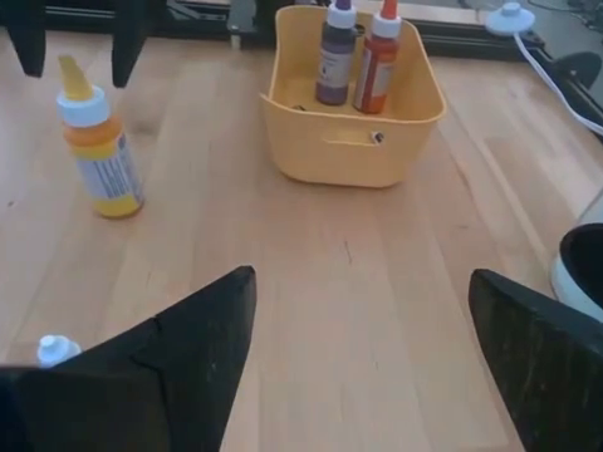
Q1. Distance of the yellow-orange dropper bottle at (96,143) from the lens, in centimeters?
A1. 26.7 centimeters

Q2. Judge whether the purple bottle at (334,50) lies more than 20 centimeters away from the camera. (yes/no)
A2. yes

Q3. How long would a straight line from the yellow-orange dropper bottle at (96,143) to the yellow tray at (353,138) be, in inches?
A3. 6.8 inches

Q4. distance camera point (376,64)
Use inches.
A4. 14.7 inches

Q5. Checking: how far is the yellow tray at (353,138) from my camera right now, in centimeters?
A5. 30.0 centimeters

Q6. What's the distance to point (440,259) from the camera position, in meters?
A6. 0.302 meters

